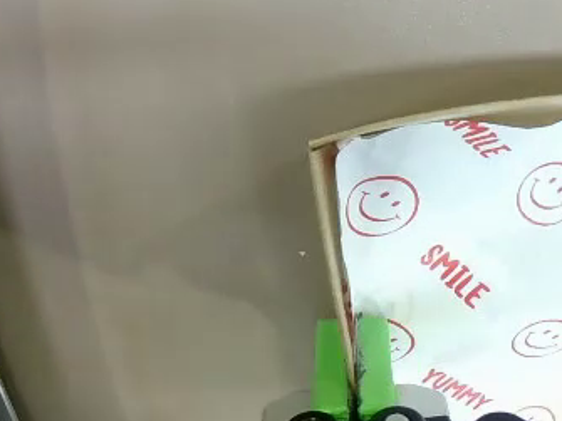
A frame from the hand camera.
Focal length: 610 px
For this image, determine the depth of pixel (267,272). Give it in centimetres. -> 15.5 centimeters
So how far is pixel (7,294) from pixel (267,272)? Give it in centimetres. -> 7.4 centimeters
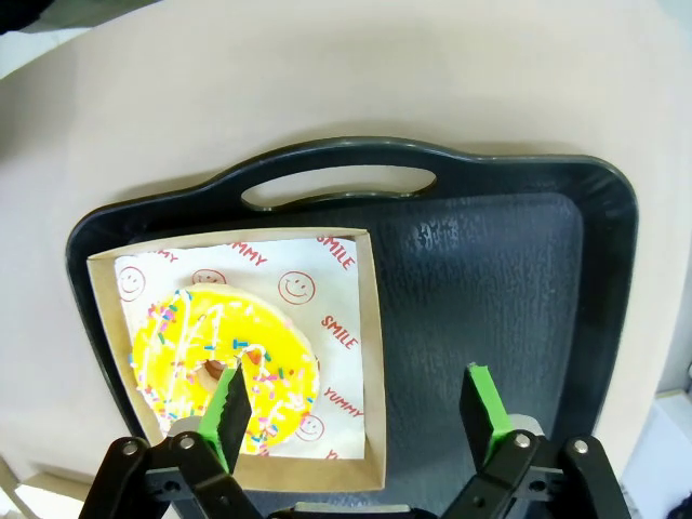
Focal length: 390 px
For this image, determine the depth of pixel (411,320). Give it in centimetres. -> 19.8 centimeters
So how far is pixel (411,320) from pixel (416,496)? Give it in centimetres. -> 14.7 centimeters
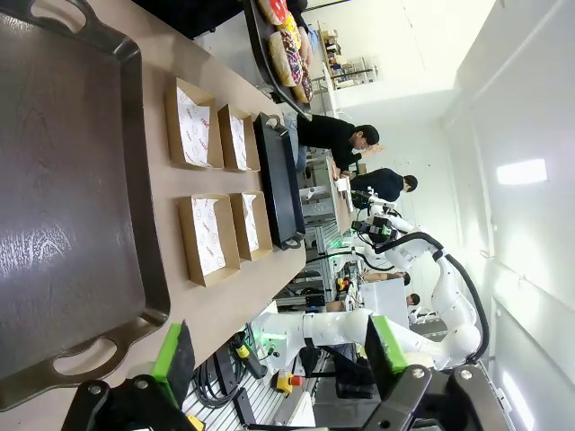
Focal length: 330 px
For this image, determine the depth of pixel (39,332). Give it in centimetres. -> 22.5 centimeters
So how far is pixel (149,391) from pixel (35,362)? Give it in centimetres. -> 22.9 centimeters
